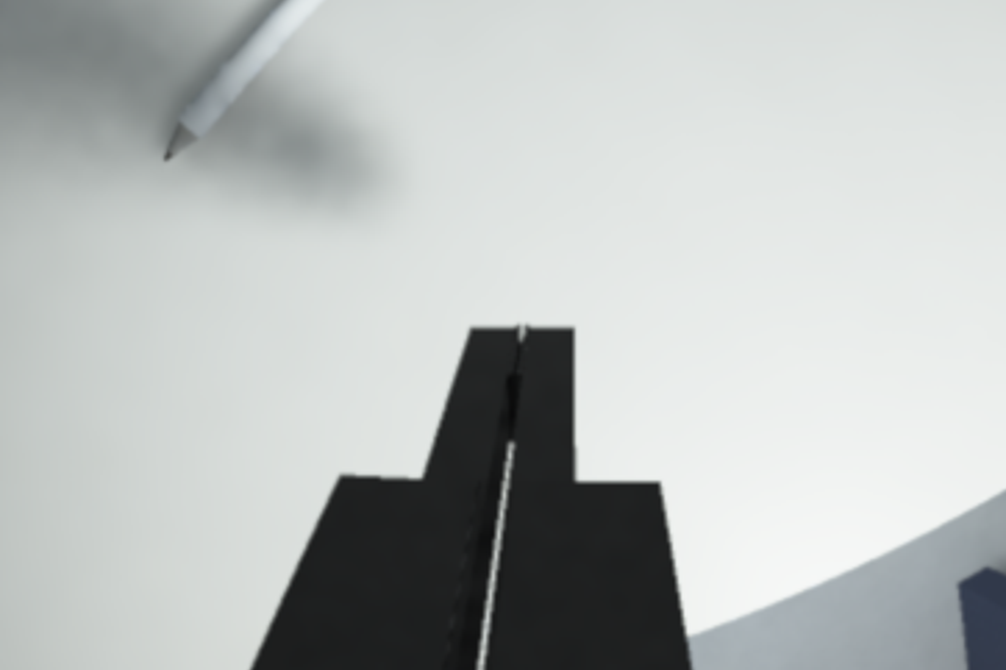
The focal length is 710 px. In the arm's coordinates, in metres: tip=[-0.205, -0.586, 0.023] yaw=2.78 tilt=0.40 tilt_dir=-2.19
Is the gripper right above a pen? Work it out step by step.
Pen: pixel (270, 34)
Spot straight below the gripper: (514, 340)
Error right in the picture ≈ -0.076 m
Error up in the picture ≈ 0.091 m
Picture right, in the arm's axes = (cos(yaw), sin(yaw)) = (cos(2.78), sin(2.78)) = (-0.935, 0.354)
Picture up, in the arm's axes = (-sin(yaw), cos(yaw)) = (-0.354, -0.935)
Move = error right × picture right + error up × picture up = -0.076 × (-0.935, 0.354) + 0.091 × (-0.354, -0.935) = (0.039, -0.112) m
Goal = tip + move = (-0.205, -0.586) + (0.039, -0.112) = (-0.166, -0.698) m
Distance to move = √(0.039² + (-0.112)²) = 0.119 m
Lined up (within 0.02 m)? 0.119 ≥ 0.02, so no
